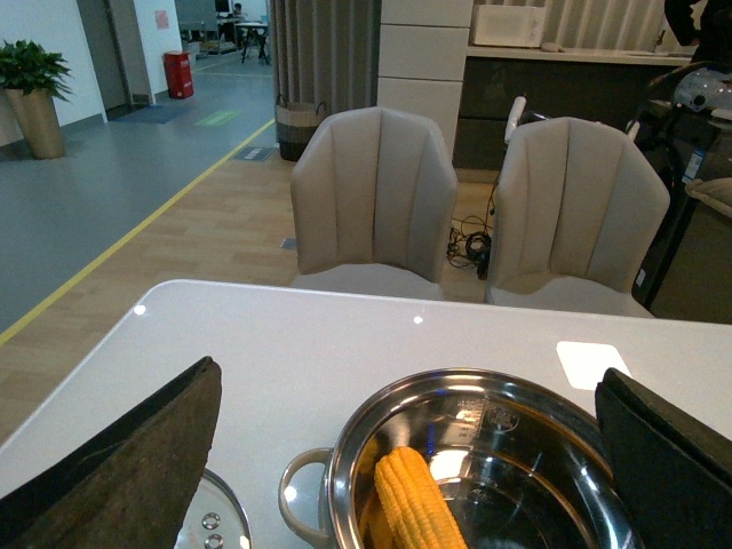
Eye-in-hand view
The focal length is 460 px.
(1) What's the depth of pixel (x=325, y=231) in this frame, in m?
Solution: 1.410 m
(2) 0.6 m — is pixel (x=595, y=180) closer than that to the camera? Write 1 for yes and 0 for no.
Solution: 0
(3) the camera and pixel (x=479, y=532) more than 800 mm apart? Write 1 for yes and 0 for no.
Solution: 0
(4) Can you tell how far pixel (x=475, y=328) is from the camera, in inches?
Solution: 28.2 in
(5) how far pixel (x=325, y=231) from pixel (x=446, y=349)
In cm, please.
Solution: 81.6 cm
